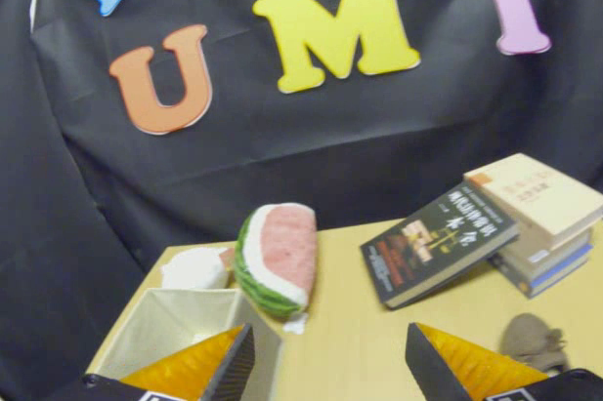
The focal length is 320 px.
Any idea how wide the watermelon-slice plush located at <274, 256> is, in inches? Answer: about 5.8in
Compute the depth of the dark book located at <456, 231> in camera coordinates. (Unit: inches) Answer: about 20.1in
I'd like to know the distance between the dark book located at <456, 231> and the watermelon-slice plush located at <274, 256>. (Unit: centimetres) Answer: about 31.9cm
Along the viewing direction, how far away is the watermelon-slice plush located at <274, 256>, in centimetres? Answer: about 52.9cm
